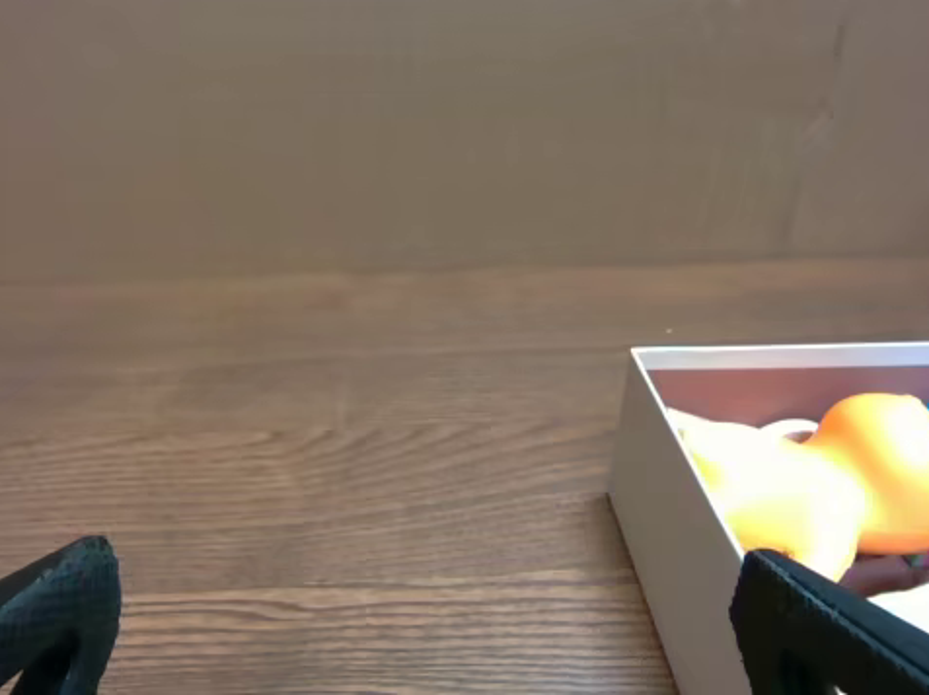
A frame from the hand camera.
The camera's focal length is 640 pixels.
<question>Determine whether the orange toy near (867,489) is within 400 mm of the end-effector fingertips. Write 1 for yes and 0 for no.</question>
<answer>1</answer>
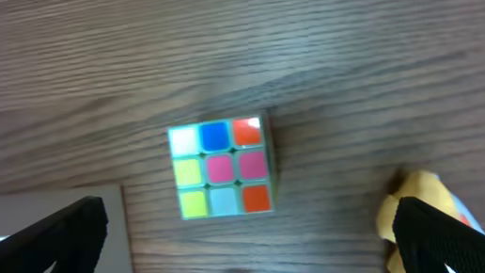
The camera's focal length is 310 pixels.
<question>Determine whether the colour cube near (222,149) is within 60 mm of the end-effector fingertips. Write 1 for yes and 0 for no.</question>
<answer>0</answer>
